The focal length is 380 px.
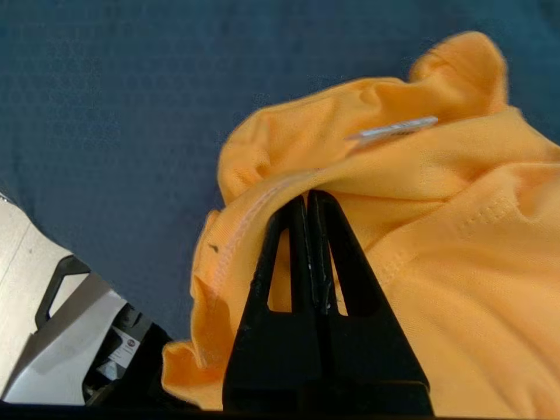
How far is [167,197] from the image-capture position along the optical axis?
0.583 ft

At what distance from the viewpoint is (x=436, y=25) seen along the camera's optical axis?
147 millimetres

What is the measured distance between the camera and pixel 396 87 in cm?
13.8

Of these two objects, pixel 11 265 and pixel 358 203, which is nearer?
pixel 358 203

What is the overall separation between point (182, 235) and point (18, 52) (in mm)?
114

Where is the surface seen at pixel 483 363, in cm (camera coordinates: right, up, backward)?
(7.8, -5.9, -14.5)

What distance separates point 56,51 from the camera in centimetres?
16.8

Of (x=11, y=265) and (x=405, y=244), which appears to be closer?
(x=405, y=244)

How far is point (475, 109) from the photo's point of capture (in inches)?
5.43

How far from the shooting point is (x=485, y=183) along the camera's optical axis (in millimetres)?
133

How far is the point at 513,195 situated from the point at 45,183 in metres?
0.21

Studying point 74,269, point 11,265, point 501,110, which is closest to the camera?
point 501,110

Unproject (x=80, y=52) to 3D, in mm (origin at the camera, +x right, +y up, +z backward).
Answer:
(-90, 71, -166)

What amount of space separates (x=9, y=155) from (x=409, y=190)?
0.640 ft

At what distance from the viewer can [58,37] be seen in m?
0.17

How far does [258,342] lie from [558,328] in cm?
13.0

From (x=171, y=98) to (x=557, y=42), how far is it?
0.516 feet

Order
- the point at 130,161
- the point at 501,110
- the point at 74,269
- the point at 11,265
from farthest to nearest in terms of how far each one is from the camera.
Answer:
the point at 11,265, the point at 74,269, the point at 130,161, the point at 501,110

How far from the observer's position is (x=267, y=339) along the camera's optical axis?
0.257 feet

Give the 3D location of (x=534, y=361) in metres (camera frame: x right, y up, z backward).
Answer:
(0.099, -0.059, -0.147)

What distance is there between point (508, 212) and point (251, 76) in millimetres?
110

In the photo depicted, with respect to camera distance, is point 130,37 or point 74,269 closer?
point 130,37

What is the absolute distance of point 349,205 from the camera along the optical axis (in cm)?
13.8
